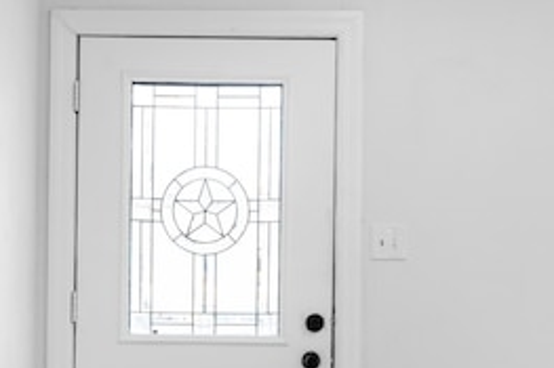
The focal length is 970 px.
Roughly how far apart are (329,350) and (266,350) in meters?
0.21

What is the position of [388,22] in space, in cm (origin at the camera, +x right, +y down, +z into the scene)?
(37, -54, 338)

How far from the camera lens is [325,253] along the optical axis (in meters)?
3.27

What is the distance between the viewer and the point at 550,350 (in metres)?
3.32

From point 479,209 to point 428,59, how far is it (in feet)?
1.75

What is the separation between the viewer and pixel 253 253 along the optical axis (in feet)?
10.7

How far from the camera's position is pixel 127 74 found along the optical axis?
3273mm

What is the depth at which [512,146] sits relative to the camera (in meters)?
3.37

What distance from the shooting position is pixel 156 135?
3.27 meters

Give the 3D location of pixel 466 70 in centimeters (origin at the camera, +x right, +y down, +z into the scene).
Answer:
(63, -38, 338)

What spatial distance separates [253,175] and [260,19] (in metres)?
0.52

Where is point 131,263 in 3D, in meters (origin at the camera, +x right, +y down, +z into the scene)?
(-0.49, 0.27, 3.22)

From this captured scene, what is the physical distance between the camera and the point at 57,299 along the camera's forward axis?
10.4 feet

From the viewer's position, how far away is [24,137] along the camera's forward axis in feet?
9.76

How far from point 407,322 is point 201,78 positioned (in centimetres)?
107

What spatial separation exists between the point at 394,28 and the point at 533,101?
530 millimetres

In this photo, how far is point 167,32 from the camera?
328 cm

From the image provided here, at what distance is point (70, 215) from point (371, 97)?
109 cm
